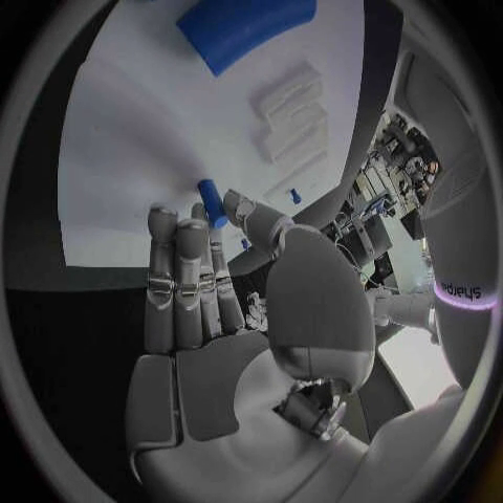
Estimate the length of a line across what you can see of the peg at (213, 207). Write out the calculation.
Real size ≈ 4.1 cm
Opposite edges: (204, 179), (221, 228)
Size in pixels = √((221 − 204)² + (228 − 179)²) = 52 px
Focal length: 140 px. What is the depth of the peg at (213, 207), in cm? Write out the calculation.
Distance from the camera = focal length × real size ÷ size in pixels = 140 × 4.1 ÷ 52 = 11.0 cm
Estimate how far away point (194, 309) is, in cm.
8.1
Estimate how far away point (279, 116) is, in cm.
10.2
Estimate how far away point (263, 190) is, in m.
0.192
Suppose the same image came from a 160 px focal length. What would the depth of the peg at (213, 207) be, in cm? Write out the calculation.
Distance from the camera = focal length × real size ÷ size in pixels = 160 × 4.1 ÷ 52 = 12.6 cm
